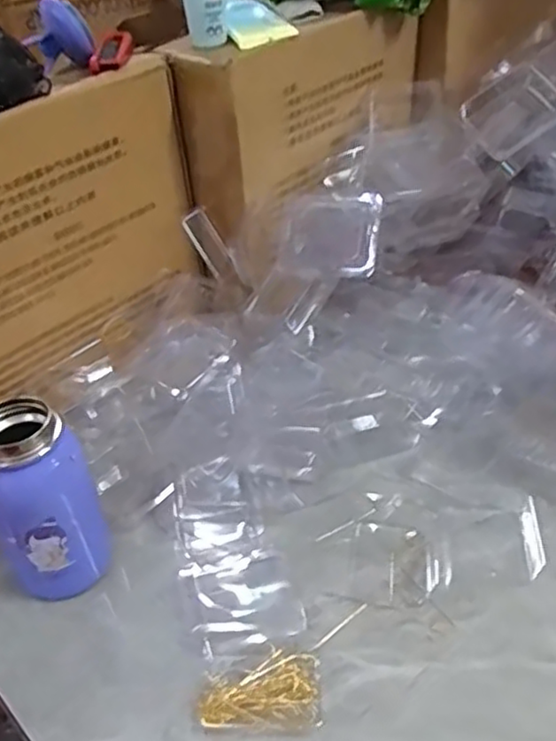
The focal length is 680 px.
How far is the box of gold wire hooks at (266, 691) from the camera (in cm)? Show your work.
Opposite edges: (197, 697), (320, 696)
Real size ≈ 7.5 cm
Apparent size = √((320 - 197)² + (697 - 696)²) = 123 px
Depth = focal length · real size / apparent size = 680 · 7.5 / 123 = 41.5 cm
